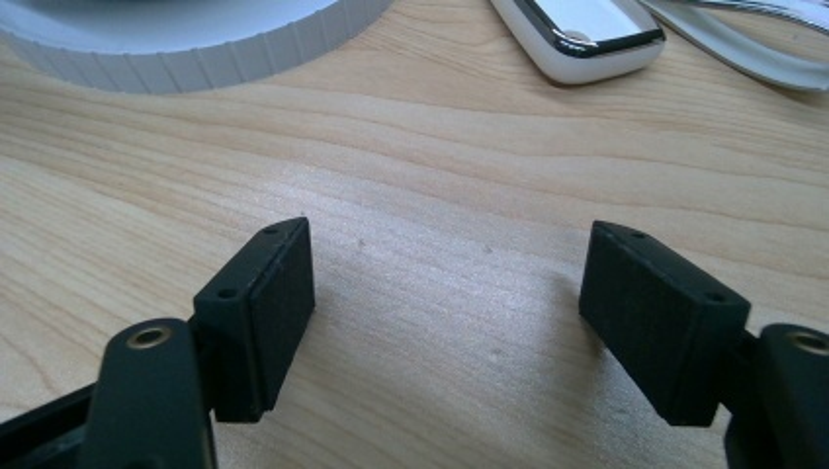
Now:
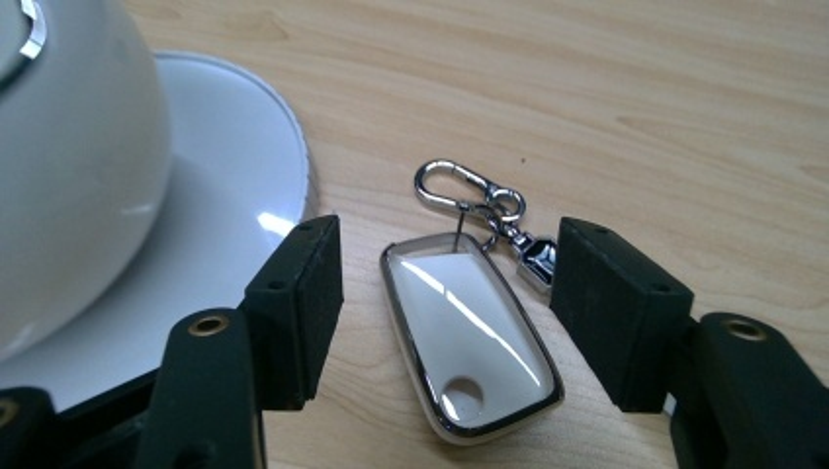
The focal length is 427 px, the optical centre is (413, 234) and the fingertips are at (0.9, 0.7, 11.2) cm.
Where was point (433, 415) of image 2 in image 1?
[549, 50]
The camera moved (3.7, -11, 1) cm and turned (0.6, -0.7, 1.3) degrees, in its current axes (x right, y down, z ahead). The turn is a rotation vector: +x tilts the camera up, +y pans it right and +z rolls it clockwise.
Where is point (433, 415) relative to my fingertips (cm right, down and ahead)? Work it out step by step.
Match in image 1: (549, 50)
Lens distortion: small
With the camera's turn undone = (549, 50) rotated by (-0.6, 0.7, -1.3) degrees = (550, 51)
Shift in y = 51 - 415 = -364 px
Pixels from centre = 51 - 234 = -183 px
Depth = (focal length * move down - pixels from centre * move ahead) / shift = (427 * (-11) - (-183) * 1) / (-364) = (-4697 - (-183)) / (-364) = -4514 / (-364) = 12.4 cm
Right of the camera = (x - centre x) * depth / focal length = (433 - 413) * 12.4 / 427 = 0.6 cm
Down from the camera = (y - centre y) * depth / focal length = (415 - 234) * 12.4 / 427 = 5.3 cm
Offset = (right, down, depth) - fingertips = (0.6, 5.3, 12.4) - (0.9, 0.7, 11.2) = (-0.3, 4.6, 1.2) cm
Between the fingers? no
